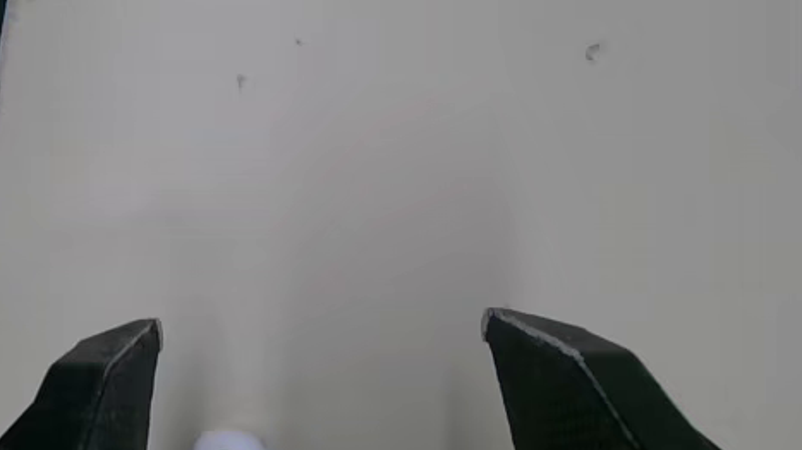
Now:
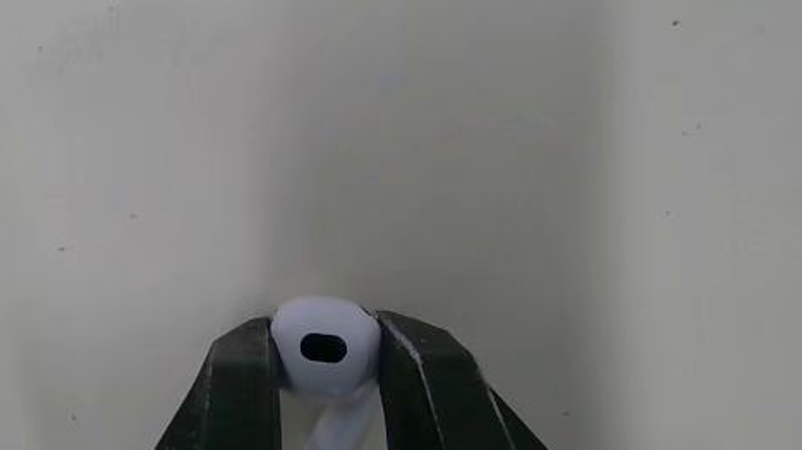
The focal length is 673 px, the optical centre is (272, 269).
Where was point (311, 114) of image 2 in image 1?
[264, 308]
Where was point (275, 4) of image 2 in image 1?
[258, 234]
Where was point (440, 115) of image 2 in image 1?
[348, 330]
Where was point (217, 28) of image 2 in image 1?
[217, 239]
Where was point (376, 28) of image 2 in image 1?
[318, 265]
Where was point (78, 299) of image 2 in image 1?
hidden
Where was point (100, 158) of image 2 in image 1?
[117, 301]
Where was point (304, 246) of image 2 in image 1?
[238, 396]
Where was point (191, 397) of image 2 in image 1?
on the gripper
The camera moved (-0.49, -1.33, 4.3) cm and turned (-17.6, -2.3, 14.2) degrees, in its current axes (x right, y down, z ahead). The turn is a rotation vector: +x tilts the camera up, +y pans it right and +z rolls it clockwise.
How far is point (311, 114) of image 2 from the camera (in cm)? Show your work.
In image 1: (264, 308)
Lens distortion: small
With the camera's turn undone = (264, 308) rotated by (17.6, 2.3, -14.2) degrees = (275, 97)
Shift in x = 275 − 311 = -36 px
Pixels from centre = 275 − 272 = 3 px
Depth = (focal length × move right − pixels from centre × move ahead) / shift = (673 × (-0.49) − 3 × 4.3) / (-36) = (-329.77 − 12.9) / (-36) = -342.67 / (-36) = 9.5 cm
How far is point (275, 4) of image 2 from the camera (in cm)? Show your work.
In image 1: (258, 234)
Lens distortion: small
With the camera's turn undone = (258, 234) rotated by (17.6, 2.3, -14.2) degrees = (249, 20)
Shift in x = 249 − 275 = -26 px
Pixels from centre = 249 − 272 = -23 px
Depth = (focal length × move right − pixels from centre × move ahead) / shift = (673 × (-0.49) − (-23) × 4.3) / (-26) = (-329.77 − (-98.9)) / (-26) = -230.87 / (-26) = 8.9 cm
